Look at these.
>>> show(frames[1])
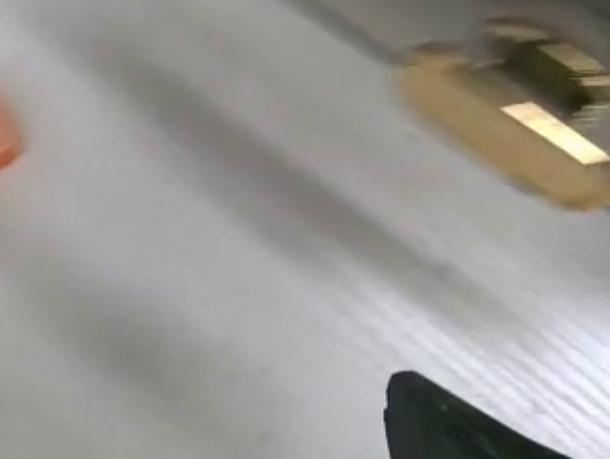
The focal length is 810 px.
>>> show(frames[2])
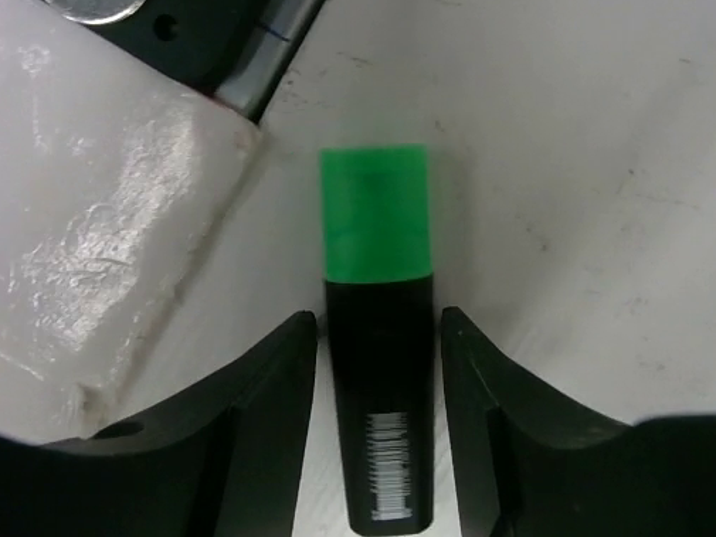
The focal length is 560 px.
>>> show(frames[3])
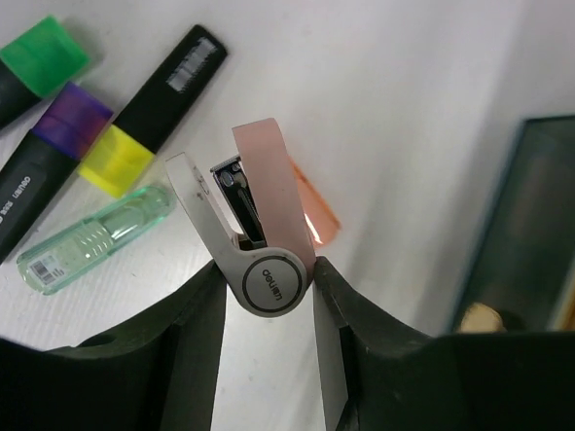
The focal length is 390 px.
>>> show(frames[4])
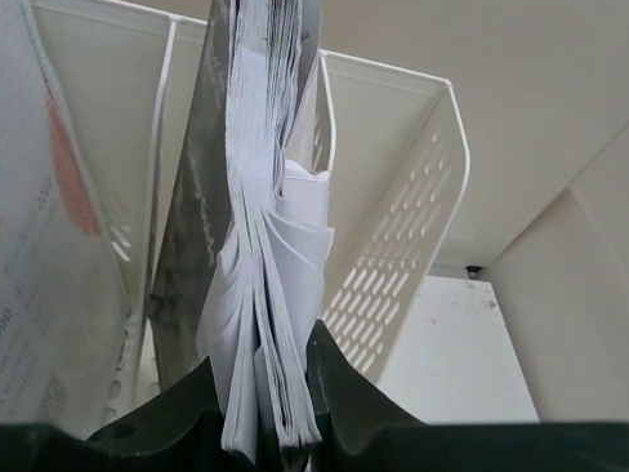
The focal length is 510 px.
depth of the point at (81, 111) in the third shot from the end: 14.2cm.
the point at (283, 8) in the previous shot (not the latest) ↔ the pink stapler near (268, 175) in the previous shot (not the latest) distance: 15.0cm.
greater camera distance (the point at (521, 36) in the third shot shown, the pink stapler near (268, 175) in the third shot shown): The point at (521, 36) in the third shot shown.
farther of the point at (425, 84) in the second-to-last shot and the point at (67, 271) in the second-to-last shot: The point at (425, 84) in the second-to-last shot.
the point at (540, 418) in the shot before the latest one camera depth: 2.9cm.
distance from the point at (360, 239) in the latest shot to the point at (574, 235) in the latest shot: 25.1cm.
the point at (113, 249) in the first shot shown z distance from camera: 24.5cm.
